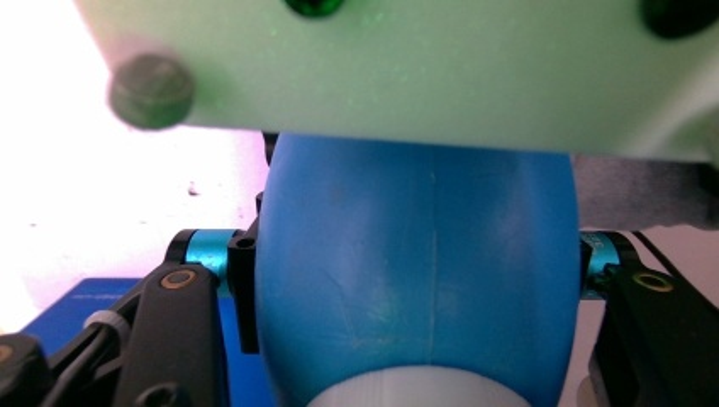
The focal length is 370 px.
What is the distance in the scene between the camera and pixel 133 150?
284 millimetres

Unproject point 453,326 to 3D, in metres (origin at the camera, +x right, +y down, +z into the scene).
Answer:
(0.016, 0.020, 0.061)

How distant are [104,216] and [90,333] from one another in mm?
294

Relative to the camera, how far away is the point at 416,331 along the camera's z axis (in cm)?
6.1

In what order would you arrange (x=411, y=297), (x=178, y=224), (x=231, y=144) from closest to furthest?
(x=411, y=297) < (x=231, y=144) < (x=178, y=224)

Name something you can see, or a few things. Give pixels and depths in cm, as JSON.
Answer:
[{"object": "blue bottle", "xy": [419, 289], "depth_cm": 6.2}]

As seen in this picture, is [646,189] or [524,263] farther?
[646,189]

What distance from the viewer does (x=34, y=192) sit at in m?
0.305

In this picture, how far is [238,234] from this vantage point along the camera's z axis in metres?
0.096

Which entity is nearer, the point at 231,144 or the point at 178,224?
the point at 231,144

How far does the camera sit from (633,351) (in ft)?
0.209

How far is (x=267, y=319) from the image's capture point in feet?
0.232

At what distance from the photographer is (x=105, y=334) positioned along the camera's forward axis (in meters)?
0.069

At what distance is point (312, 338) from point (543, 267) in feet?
0.140

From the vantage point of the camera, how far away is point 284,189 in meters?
0.072

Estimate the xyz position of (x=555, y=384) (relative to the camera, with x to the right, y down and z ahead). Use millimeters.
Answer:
(36, 33, 67)

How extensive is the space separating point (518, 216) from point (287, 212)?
0.042 m
